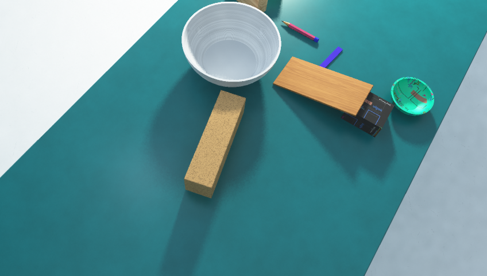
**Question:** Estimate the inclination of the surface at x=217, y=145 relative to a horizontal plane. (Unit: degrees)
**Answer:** 0

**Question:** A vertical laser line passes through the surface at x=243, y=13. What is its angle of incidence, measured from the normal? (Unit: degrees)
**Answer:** 71

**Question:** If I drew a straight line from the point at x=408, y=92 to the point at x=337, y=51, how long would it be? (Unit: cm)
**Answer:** 16.3

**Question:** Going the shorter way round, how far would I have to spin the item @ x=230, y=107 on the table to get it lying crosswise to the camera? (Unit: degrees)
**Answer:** 72

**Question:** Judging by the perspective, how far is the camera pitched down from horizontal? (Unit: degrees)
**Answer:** 64

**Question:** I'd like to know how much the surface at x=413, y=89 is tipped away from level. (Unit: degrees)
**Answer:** 35

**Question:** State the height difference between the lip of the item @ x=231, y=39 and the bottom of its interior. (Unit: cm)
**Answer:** 6.7

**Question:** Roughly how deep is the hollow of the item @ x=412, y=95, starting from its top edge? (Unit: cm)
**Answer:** 2.2

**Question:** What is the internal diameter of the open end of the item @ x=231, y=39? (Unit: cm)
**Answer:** 17.6

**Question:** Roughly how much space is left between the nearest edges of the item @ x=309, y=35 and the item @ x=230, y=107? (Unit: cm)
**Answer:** 22.7

